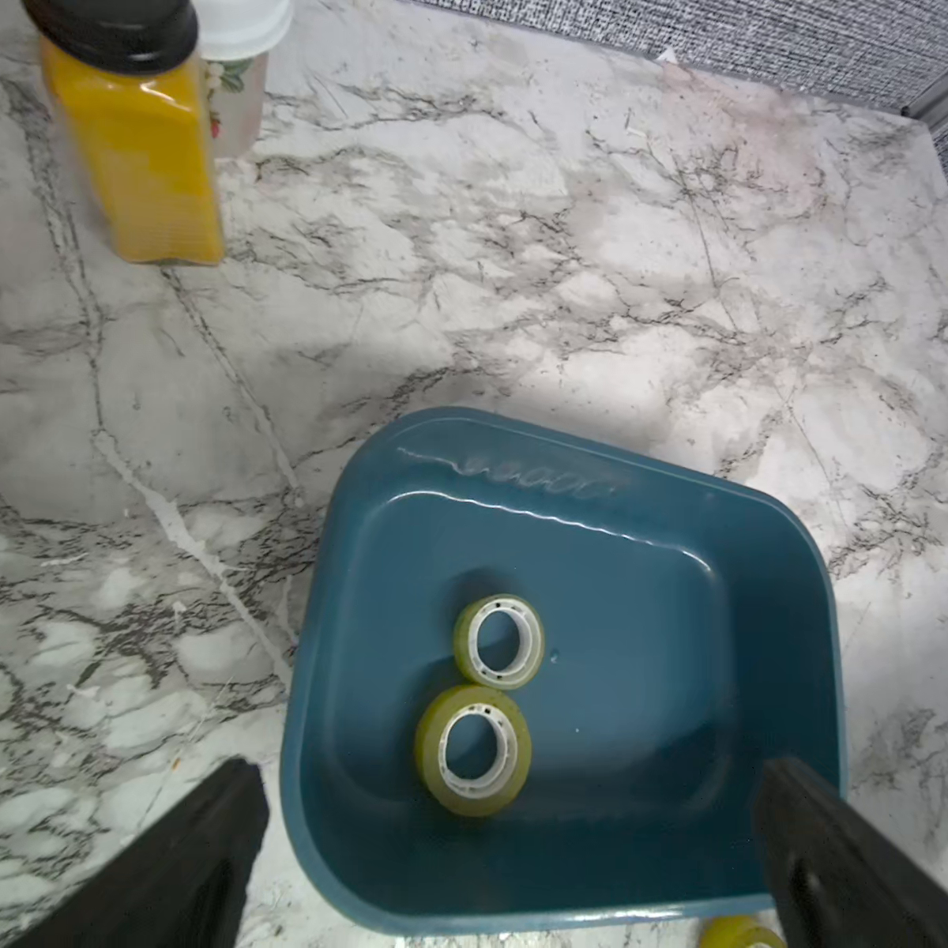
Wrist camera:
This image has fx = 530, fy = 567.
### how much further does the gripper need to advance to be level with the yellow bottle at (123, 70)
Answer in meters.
0.122 m

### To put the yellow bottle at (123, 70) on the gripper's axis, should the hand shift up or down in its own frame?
Up

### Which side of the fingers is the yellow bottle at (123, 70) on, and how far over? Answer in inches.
Left: 4.2 in

